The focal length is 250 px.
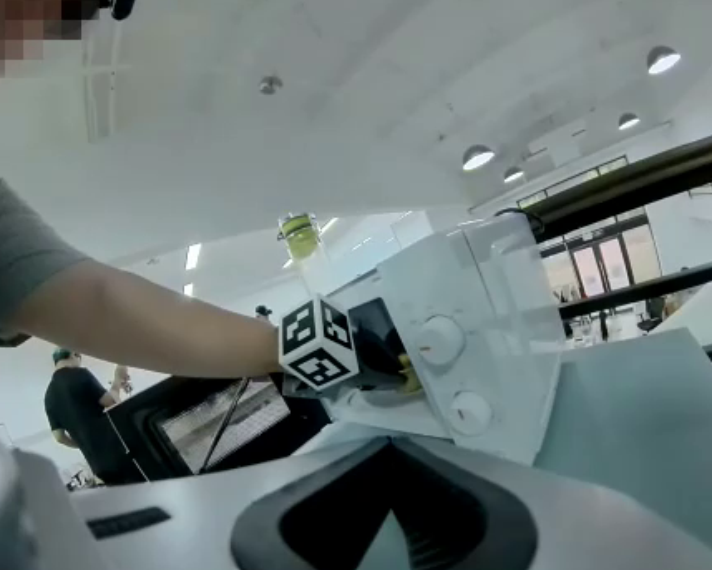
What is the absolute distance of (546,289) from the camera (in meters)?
0.332

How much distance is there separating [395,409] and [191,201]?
270.3cm

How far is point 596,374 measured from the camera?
0.806 ft

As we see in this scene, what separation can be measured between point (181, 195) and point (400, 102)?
126.29 inches

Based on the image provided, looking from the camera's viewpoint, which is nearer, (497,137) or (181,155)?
(181,155)

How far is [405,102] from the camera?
3.410 meters

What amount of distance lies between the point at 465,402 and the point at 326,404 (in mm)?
385

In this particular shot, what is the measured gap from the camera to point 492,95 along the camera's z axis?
3.445m

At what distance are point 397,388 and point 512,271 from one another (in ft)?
0.780

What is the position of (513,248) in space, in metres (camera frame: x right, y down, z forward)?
(0.182, -0.047, 0.258)

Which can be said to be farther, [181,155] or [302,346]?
[181,155]

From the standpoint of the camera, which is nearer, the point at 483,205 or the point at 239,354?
the point at 239,354

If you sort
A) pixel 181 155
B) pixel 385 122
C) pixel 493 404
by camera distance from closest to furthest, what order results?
pixel 493 404
pixel 181 155
pixel 385 122

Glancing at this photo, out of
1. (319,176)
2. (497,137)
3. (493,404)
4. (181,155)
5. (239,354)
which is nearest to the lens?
(493,404)

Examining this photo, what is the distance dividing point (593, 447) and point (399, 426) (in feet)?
0.898

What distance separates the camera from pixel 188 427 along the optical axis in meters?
0.358

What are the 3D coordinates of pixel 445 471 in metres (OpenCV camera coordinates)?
(0.028, 0.061, 0.066)

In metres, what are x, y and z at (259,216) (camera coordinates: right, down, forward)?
(-1.050, -0.742, 2.694)

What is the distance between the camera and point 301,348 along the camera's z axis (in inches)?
10.15

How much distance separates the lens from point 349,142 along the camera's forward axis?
3.780 metres

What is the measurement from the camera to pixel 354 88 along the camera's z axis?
3010mm

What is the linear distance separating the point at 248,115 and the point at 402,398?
11.713 feet

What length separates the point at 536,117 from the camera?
3.998 m
